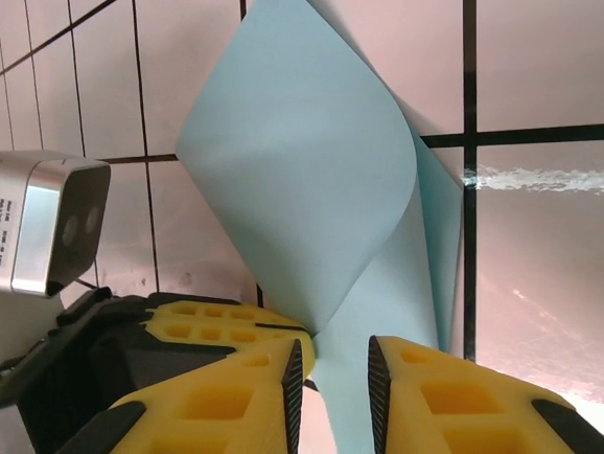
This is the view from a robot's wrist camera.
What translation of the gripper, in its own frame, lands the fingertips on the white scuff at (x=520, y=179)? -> Right by 2.0 inches, then up by 1.1 inches, then forward by 1.4 inches.
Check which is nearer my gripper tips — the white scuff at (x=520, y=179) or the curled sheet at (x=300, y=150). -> The white scuff.
